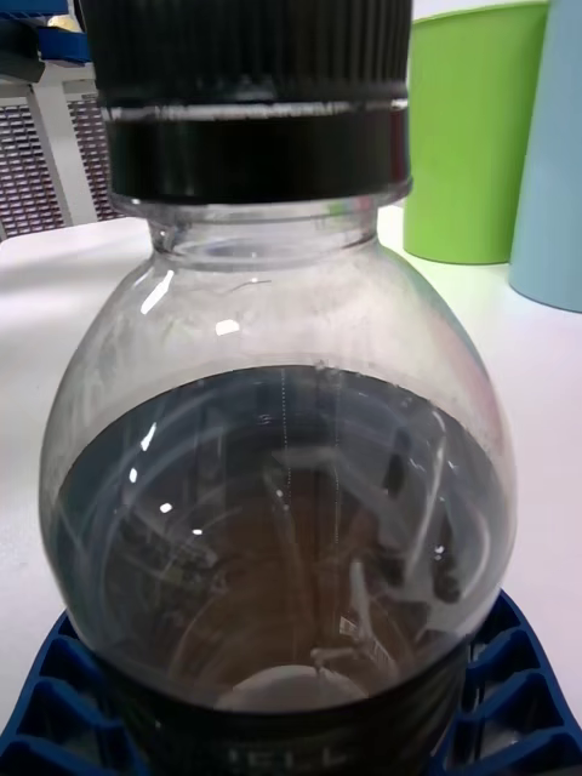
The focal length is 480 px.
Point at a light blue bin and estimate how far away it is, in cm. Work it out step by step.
Position in the image: (546, 255)
Endpoints: (545, 30), (545, 303)
Span in the image = 303 - 30 = 273 px
Physical span ≈ 20.3 cm
Depth = focal length × physical span / span in the image = 480 × 20.3 / 273 = 35.7 cm
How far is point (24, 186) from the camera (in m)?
2.858
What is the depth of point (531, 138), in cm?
38.5
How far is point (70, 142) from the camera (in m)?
1.272
